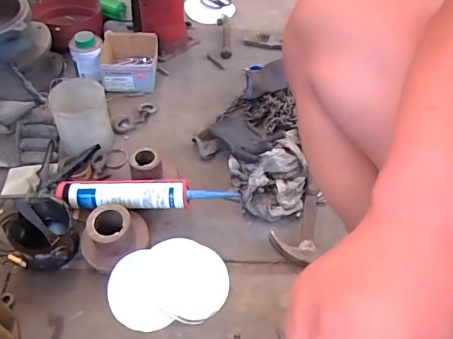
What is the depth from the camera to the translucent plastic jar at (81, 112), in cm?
96.3
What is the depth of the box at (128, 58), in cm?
116.0
